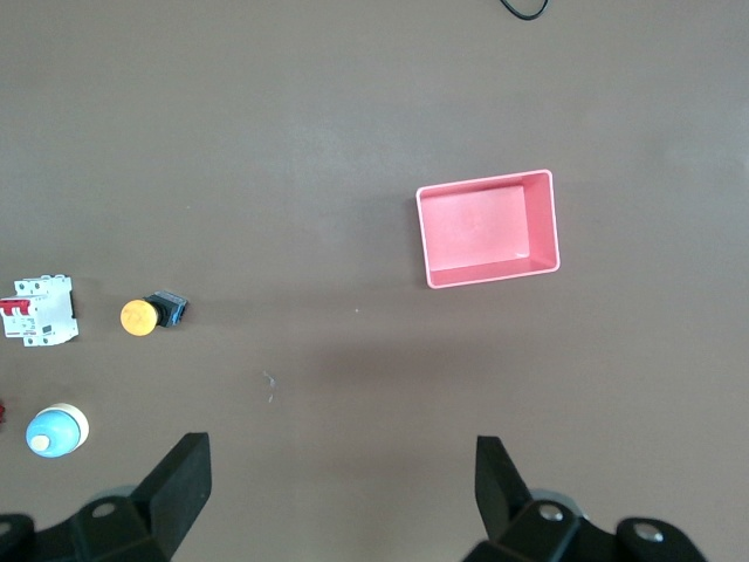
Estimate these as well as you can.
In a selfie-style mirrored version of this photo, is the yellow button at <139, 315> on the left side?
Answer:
No.
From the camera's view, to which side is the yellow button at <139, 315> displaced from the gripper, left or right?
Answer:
Left.
